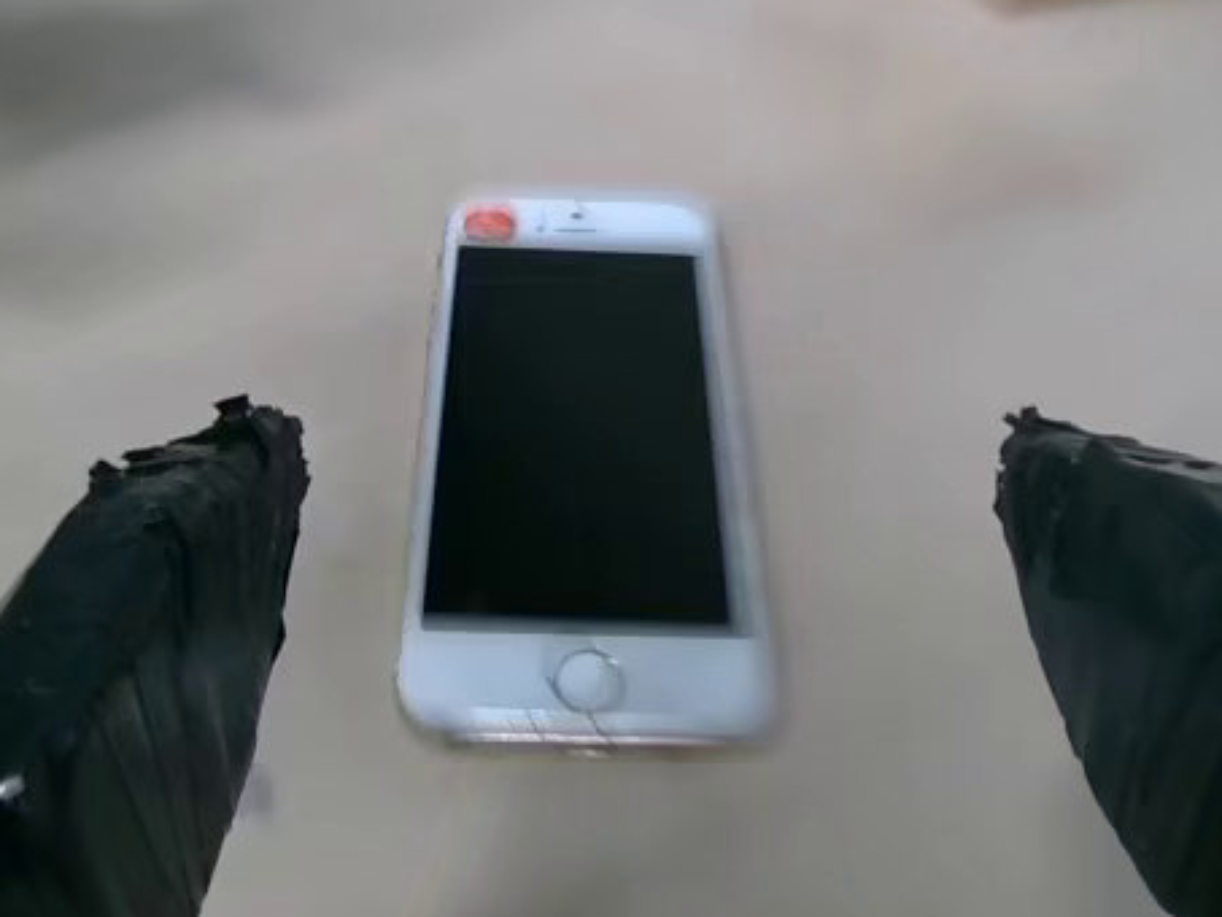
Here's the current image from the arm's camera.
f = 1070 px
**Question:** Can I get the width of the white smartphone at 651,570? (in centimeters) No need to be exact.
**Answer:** 6 centimetres.

